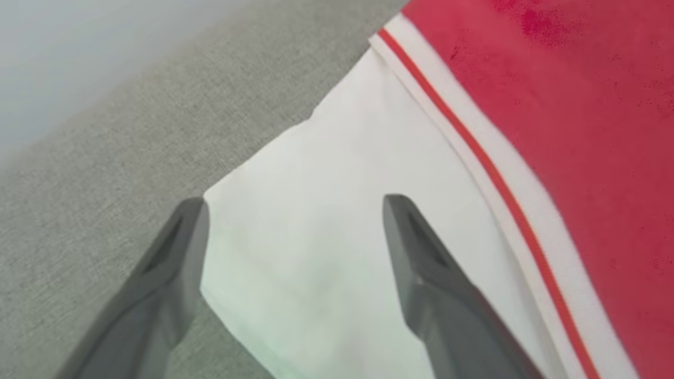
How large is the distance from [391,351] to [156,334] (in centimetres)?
10.0

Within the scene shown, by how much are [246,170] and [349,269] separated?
0.06 metres

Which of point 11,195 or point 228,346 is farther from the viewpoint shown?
point 11,195

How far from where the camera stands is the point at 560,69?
19.3 centimetres

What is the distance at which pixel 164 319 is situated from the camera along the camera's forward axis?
0.08 metres

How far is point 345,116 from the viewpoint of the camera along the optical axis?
0.646 feet

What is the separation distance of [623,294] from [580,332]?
0.02 metres

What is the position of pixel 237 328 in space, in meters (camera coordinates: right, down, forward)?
(-0.038, 0.051, 0.170)

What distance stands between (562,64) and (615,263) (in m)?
0.09

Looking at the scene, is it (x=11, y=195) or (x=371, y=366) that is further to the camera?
(x=11, y=195)

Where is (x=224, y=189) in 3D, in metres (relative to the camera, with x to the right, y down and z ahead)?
(-0.048, 0.000, 0.187)

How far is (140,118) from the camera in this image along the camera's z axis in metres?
0.22

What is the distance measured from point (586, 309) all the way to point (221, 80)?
18.2cm

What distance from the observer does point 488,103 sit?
0.627 ft

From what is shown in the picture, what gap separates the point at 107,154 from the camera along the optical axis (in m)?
0.21

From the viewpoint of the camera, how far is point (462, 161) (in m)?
0.18

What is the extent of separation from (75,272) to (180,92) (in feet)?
0.32

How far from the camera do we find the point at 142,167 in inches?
8.00

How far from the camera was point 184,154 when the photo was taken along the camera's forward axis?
0.665ft

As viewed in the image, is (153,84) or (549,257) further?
(153,84)

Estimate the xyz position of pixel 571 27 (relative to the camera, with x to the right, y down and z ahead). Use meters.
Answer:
(0.107, -0.074, 0.203)
